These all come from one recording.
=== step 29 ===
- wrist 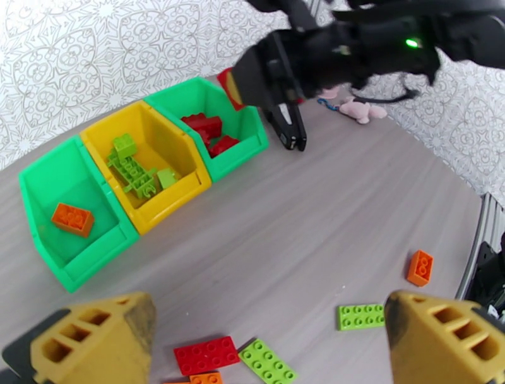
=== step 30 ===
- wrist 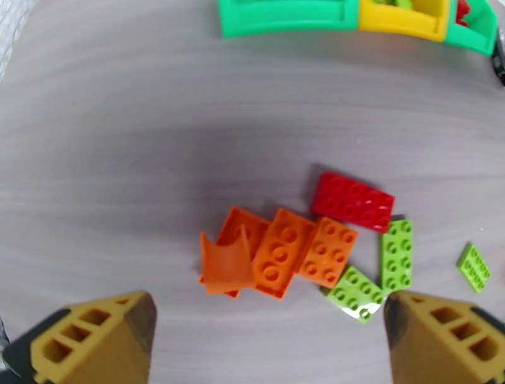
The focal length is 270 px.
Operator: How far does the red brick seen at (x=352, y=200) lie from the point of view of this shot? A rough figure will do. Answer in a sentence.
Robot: The red brick seen at (x=352, y=200) sits 0.19 m from the camera.
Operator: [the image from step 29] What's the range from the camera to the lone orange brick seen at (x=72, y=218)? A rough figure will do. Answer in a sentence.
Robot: Relative to the camera, the lone orange brick seen at (x=72, y=218) sits at a depth of 0.28 m.
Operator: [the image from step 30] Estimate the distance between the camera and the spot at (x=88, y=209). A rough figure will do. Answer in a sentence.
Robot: The range from the camera to the spot at (x=88, y=209) is 0.19 m.
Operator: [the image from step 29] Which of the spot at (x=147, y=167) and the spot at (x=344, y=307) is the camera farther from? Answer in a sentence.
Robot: Ranking the spot at (x=147, y=167) and the spot at (x=344, y=307) by depth, the farther comes out as the spot at (x=147, y=167).
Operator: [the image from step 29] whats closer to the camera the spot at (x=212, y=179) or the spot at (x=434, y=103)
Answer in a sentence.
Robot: Checking the spot at (x=212, y=179) against the spot at (x=434, y=103), the one with less depth is the spot at (x=212, y=179).
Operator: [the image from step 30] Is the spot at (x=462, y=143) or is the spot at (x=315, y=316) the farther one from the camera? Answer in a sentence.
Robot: In terms of distance to the camera, between the spot at (x=462, y=143) and the spot at (x=315, y=316) the larger belongs to the spot at (x=462, y=143).
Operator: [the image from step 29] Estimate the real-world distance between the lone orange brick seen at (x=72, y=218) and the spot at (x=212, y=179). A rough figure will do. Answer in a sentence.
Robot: The direct distance between the lone orange brick seen at (x=72, y=218) and the spot at (x=212, y=179) works out to 0.21 m.
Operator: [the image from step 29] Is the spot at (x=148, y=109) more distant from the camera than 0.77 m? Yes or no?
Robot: no
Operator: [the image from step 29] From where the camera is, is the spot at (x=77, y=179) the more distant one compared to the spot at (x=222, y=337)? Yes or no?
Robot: yes
